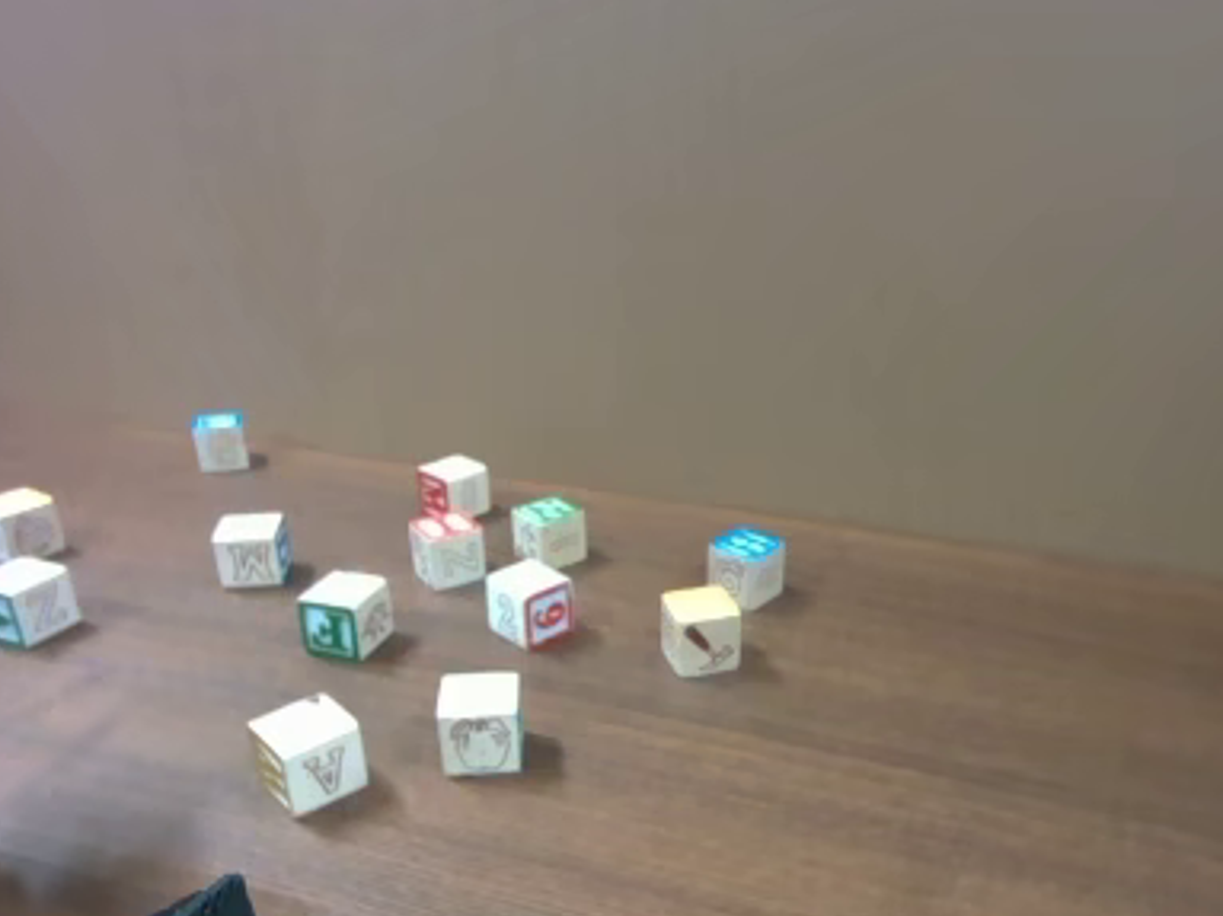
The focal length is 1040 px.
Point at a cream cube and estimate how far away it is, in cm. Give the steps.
Location: (308, 732)
Endpoints: (259, 774), (360, 734)
Apparent size = √((360 - 259)² + (774 - 734)²) = 109 px
Actual size ≈ 3.9 cm
Depth = focal length × actual size / apparent size = 1040 × 3.9 / 109 = 37.2 cm
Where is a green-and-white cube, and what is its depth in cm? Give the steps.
Location: (343, 604)
Endpoints: (298, 615), (391, 615)
Apparent size = 391 - 298 = 93 px
Actual size ≈ 4.1 cm
Depth = focal length × actual size / apparent size = 1040 × 4.1 / 93 = 45.8 cm
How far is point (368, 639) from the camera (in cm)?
48.6
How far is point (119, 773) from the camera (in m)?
0.40
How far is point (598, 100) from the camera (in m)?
0.58
